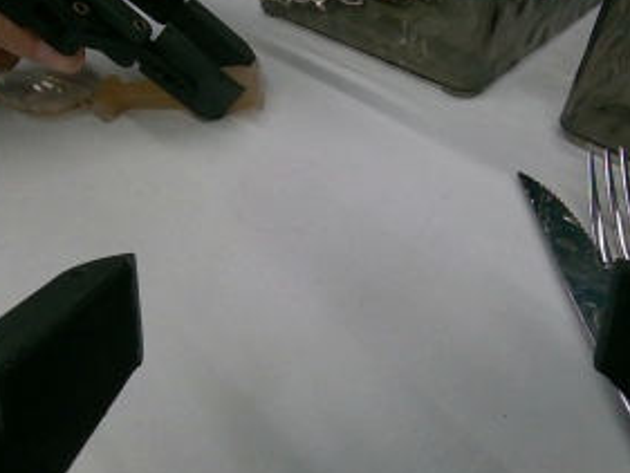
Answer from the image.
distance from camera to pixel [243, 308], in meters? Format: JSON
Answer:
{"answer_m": 0.155}
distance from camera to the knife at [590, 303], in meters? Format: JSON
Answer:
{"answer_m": 0.143}
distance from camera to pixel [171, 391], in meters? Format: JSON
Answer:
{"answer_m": 0.138}
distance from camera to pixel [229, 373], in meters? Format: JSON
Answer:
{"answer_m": 0.141}
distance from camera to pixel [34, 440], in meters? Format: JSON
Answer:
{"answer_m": 0.059}
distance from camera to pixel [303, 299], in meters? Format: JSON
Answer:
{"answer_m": 0.155}
